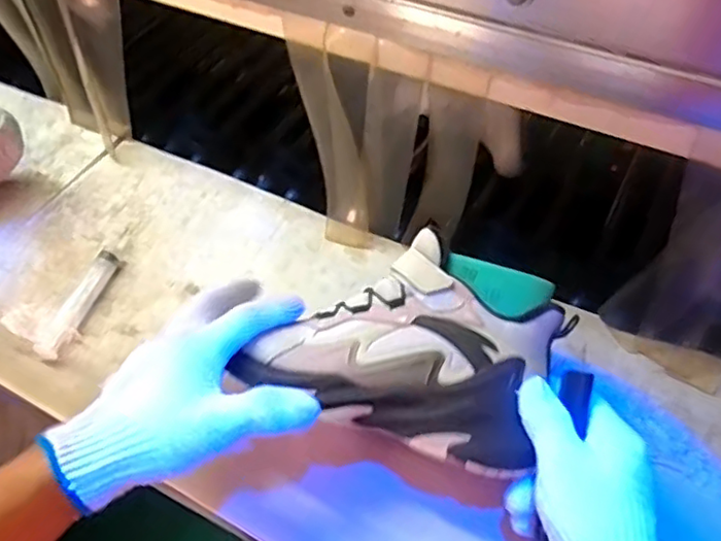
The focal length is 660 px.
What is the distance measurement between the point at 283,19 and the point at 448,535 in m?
0.42

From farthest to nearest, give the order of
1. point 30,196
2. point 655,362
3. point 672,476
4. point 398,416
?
point 30,196 > point 655,362 > point 672,476 > point 398,416

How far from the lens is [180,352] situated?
1.448ft

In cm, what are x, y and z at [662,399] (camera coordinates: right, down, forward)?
(25.1, 10.7, 52.9)

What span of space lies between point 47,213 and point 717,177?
647mm

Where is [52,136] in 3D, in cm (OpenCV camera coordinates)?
(-36.6, -15.9, 81.0)

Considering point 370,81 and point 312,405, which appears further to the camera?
point 370,81

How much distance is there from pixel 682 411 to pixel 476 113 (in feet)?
0.97

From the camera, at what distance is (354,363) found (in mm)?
460

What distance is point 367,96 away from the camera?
555mm

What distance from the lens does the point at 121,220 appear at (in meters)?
0.71

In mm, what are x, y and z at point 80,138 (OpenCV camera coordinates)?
(-331, -156, 805)

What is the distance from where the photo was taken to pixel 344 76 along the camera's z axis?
1.809ft

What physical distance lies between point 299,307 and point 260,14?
254 mm

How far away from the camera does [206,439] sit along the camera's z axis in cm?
40.1

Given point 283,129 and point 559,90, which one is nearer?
point 559,90

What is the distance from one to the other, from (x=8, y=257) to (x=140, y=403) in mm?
367

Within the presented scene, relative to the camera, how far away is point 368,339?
0.47 m

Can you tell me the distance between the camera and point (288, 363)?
18.20 inches

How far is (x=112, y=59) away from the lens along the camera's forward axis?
2.381 feet

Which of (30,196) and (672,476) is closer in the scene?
(672,476)

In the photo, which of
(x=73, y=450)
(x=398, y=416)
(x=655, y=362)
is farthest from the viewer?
(x=655, y=362)

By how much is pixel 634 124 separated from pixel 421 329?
20.4 cm
